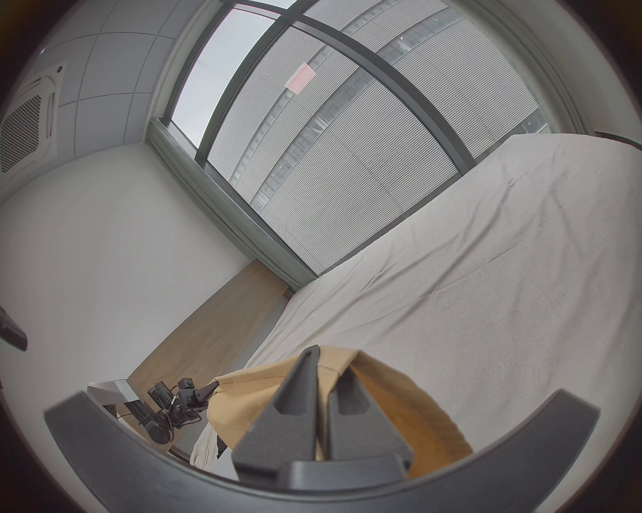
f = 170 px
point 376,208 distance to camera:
110.5 cm.
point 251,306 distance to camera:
120.3 cm.
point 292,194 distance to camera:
126.8 cm.
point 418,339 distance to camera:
32.3 cm.
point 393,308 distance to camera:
46.6 cm.
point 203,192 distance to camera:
127.9 cm.
